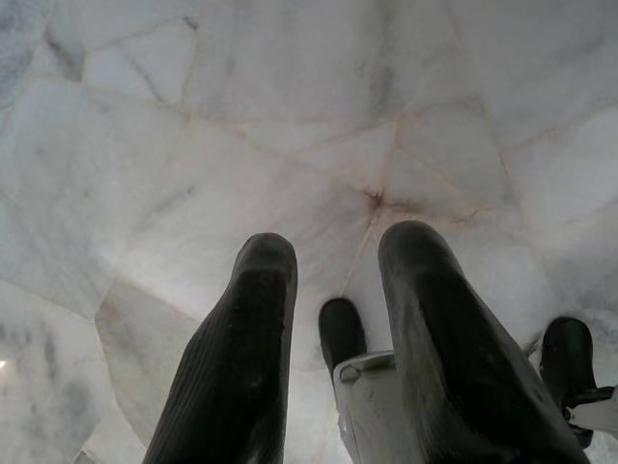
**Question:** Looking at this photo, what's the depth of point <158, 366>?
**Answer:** I'd say 661 mm.

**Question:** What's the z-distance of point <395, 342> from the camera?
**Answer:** About 86 mm from the camera.

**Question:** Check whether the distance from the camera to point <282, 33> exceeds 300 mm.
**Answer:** yes

